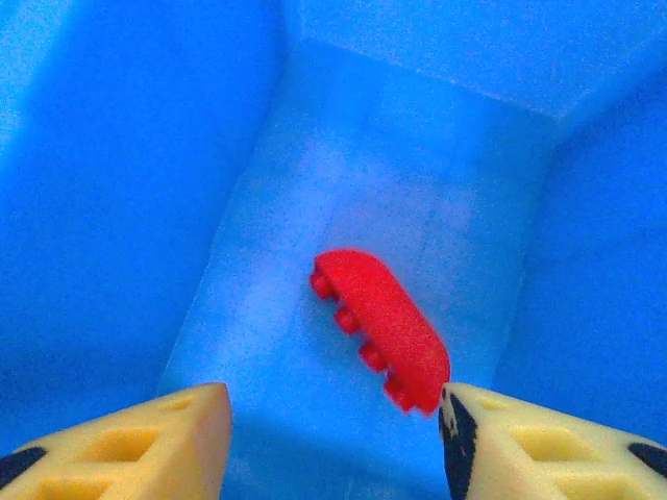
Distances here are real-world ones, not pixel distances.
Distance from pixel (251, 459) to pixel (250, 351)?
Straight line: 4.0 centimeters.
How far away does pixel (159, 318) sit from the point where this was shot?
The depth is 13.8 centimeters.
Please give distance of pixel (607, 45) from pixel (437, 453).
Around 15.8 centimeters, point to point.
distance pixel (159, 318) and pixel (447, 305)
Looks like 11.0 centimeters.
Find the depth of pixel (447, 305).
The depth is 16.7 centimeters.
